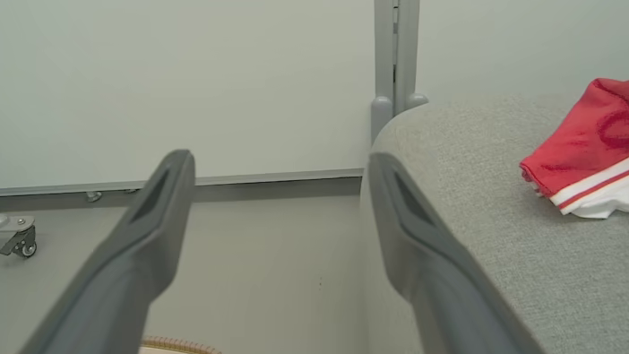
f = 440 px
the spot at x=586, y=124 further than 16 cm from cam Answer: yes
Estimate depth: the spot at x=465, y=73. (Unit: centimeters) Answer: approx. 81 cm
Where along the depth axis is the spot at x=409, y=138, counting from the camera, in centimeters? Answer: approx. 50 cm
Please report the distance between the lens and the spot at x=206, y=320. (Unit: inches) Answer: approx. 28 in
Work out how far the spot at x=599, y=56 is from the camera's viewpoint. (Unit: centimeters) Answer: approx. 80 cm
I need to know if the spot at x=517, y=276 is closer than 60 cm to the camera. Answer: yes
